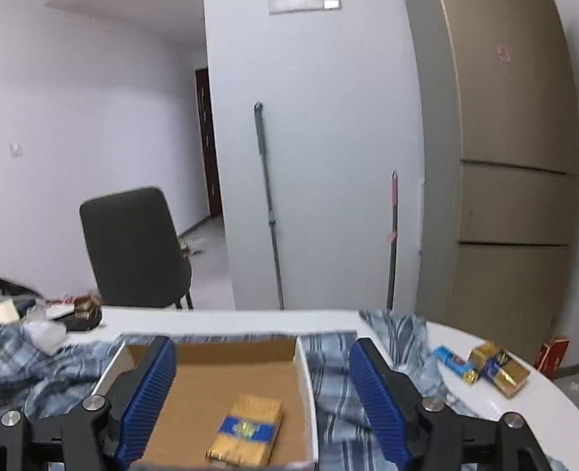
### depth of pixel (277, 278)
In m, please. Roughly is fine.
Approximately 1.55m

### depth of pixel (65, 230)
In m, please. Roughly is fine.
Approximately 1.77m

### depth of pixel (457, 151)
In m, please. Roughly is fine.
Approximately 0.83m

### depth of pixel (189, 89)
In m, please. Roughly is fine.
Approximately 3.71m

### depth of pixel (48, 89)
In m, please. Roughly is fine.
Approximately 1.48m

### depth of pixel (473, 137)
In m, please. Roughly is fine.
Approximately 0.76m

